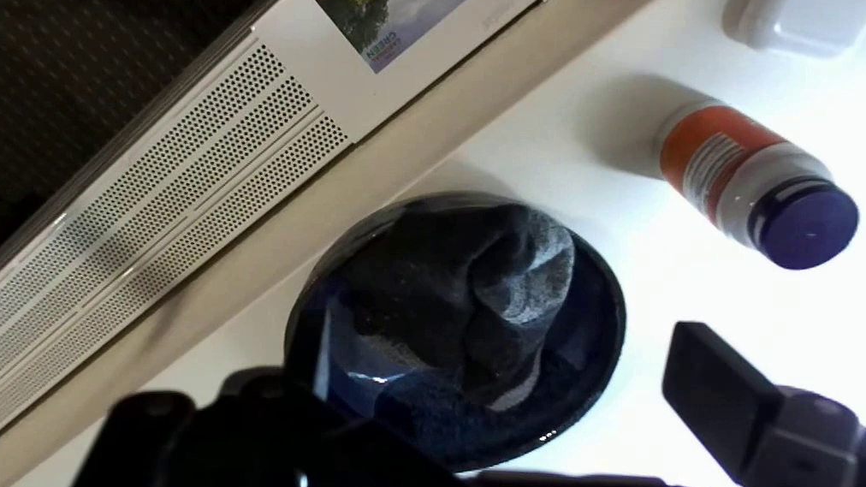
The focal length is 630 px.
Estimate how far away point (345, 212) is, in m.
0.407
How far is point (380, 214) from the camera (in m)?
0.305
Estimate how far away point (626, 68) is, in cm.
32.2
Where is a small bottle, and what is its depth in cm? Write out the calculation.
Location: (763, 190)
Opposite edges: (726, 233), (784, 139)
Size in the image = sqrt((784 - 726)^2 + (233 - 139)^2) = 110 px
Physical size ≈ 4.7 cm
Distance from the camera = focal length * physical size / size in the image = 630 * 4.7 / 110 = 26.9 cm
